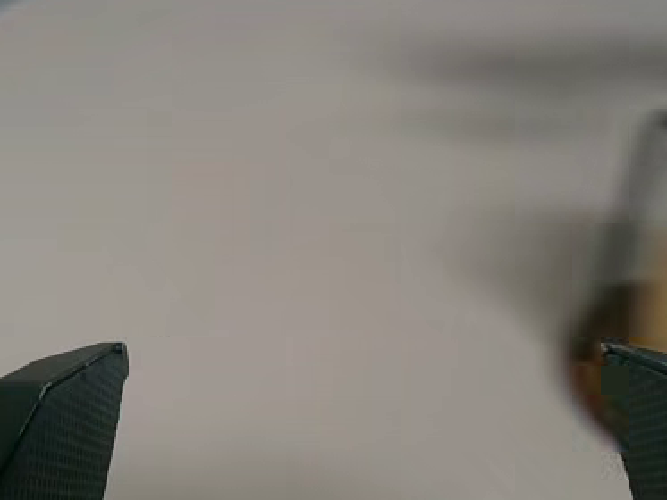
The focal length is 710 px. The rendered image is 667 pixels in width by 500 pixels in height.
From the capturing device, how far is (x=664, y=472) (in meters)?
0.086

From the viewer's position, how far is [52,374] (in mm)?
78

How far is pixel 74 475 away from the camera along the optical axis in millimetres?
77

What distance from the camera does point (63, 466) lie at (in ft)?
0.242

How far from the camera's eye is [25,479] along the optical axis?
2.52 inches

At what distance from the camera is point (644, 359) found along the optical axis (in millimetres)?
93

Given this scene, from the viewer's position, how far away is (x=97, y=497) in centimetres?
8.5
